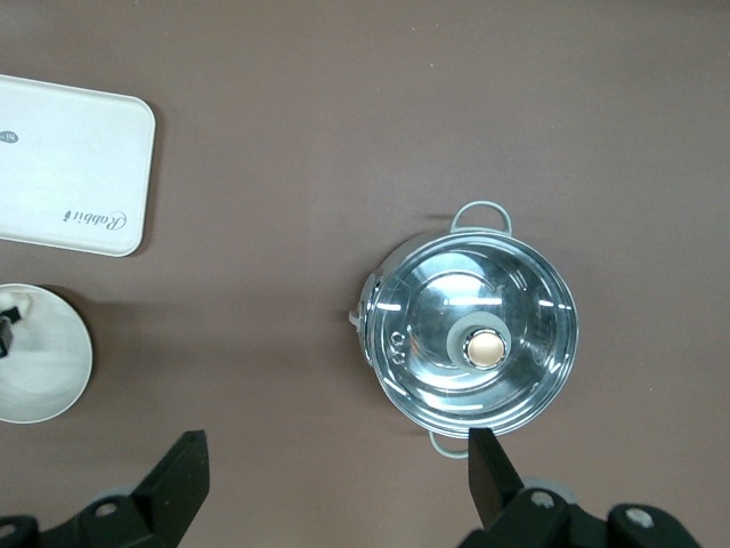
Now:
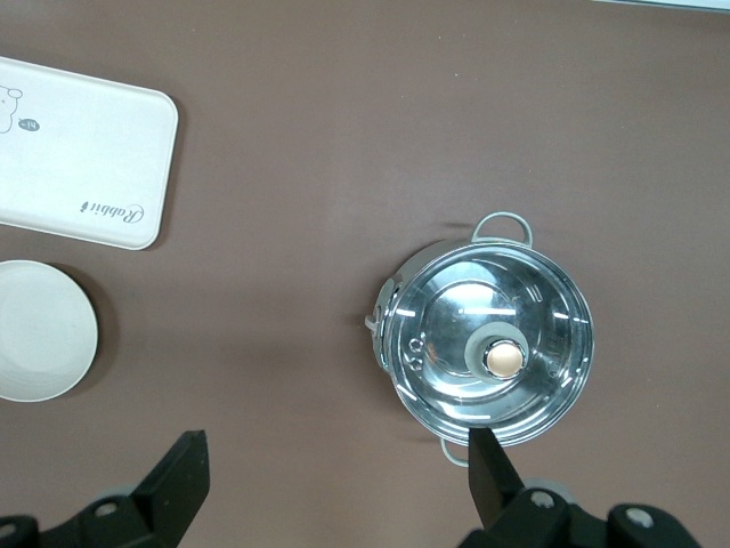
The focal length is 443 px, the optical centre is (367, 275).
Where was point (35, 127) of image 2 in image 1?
[14, 139]
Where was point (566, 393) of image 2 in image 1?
[552, 380]
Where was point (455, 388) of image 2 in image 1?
[444, 380]
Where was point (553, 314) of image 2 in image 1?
[538, 302]
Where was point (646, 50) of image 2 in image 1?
[622, 31]
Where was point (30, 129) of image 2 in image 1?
[9, 141]
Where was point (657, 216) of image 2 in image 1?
[642, 198]
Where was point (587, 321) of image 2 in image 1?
[571, 307]
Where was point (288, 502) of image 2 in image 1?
[284, 501]
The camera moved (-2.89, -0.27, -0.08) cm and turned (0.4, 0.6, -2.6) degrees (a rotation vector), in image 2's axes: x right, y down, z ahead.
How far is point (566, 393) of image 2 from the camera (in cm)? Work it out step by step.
In image 1: (552, 380)
Lens distortion: small
Without the rotation = (552, 380) rotated by (-0.4, -0.6, 2.6) degrees = (542, 391)
Shift in x = 542 − 566 = -24 px
Pixels from centre = 542 − 367 = 175 px
Depth = (focal length × move right − pixels from centre × move ahead) / shift = (443 × (-2.89) − 175 × (-0.08)) / (-24) = (-1280.27 − (-14)) / (-24) = -1266.27 / (-24) = 52.8 cm
